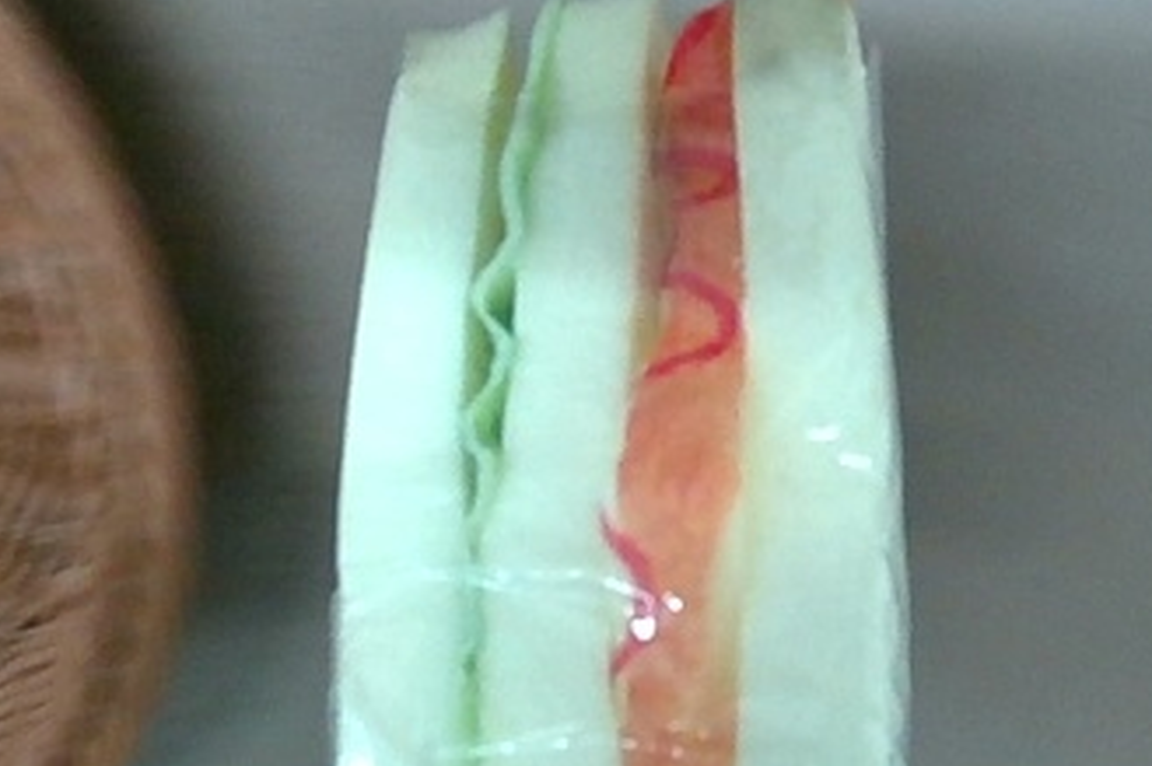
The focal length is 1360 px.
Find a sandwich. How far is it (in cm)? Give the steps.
Position in the image: (621, 512)
Endpoints: (337, 563), (901, 563)
Span in the image = 901 - 337 = 564 px
Physical span ~ 4.8 cm
Distance from the camera = focal length * physical span / span in the image = 1360 * 4.8 / 564 = 11.6 cm
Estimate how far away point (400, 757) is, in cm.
11.0
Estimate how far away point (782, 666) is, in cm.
10.7
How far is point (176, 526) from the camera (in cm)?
26.4
